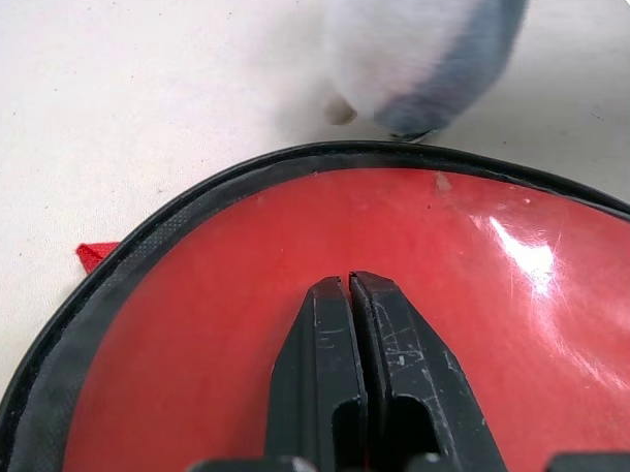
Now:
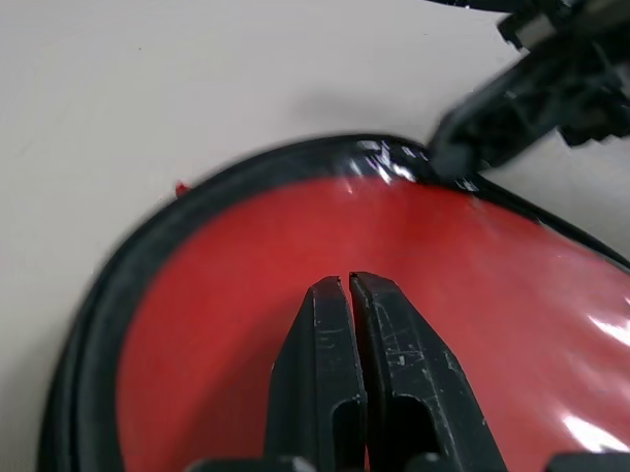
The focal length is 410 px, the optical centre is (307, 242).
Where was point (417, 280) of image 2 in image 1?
[314, 234]
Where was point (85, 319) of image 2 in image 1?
on the gripper
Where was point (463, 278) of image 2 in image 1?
[368, 217]
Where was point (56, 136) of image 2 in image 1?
out of view
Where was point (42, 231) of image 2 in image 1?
out of view
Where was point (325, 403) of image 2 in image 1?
on the gripper
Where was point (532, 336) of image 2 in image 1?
[452, 265]
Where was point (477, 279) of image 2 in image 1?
[385, 214]
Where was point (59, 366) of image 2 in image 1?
on the gripper
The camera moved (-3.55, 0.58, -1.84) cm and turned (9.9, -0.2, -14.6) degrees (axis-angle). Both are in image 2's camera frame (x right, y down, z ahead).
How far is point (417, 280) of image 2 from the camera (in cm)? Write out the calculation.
Same point in image 1: (314, 234)
Lens distortion: small
Corrected for the turn = (314, 234) rotated by (-9.9, 0.2, 14.6) degrees = (308, 307)
Shift in x = 308 − 417 = -109 px
Pixels from centre = 308 − 307 = 1 px
Depth = (focal length × move right − pixels from centre × move ahead) ÷ shift = (410 × (-3.55) − 1 × (-1.84)) ÷ (-109) = (-1455.5 − (-1.84)) ÷ (-109) = -1453.66 ÷ (-109) = 13.3 cm
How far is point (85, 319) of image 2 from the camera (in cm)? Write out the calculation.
Same point in image 1: it moves with the camera, so can't triangulate
Depth by eye ≈ 9.7 cm
